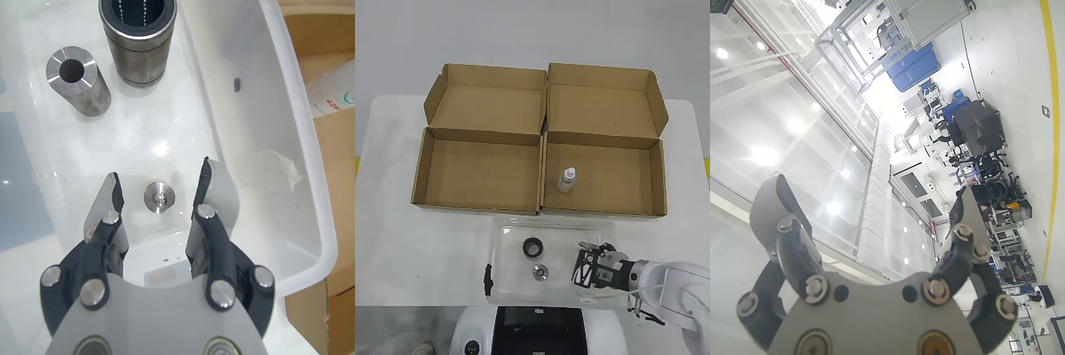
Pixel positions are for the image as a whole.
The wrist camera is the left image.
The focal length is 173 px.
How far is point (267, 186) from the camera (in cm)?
13.2
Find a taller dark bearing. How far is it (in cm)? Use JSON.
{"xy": [138, 40], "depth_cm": 10.9}
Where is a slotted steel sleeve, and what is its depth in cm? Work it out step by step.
Location: (78, 86)
Edge pixels: (65, 98), (96, 62)
Size in the image = sqrt((96 - 65)**2 + (98 - 62)**2) = 48 px
Physical size ~ 3.6 cm
Depth = focal length * physical size / size in the image = 173 * 3.6 / 48 = 13.0 cm
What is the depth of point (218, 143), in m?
0.187
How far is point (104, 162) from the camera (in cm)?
18.1
